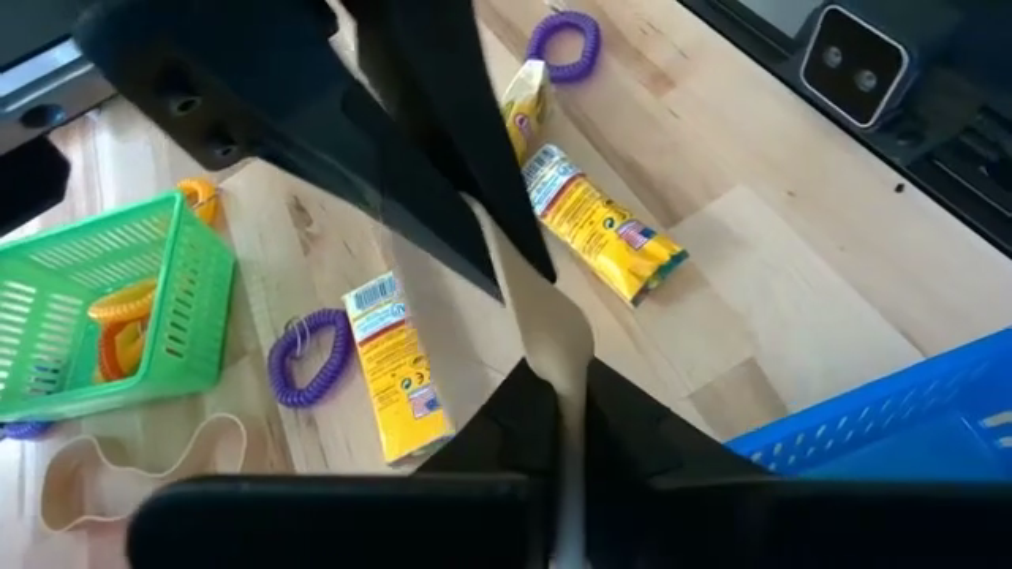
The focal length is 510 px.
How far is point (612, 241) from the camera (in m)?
0.227
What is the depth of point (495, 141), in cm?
9.9
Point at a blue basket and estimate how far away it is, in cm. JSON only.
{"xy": [919, 427], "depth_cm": 18.2}
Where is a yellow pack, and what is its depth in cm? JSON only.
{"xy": [413, 421], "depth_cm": 23.2}
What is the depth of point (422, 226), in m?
0.096
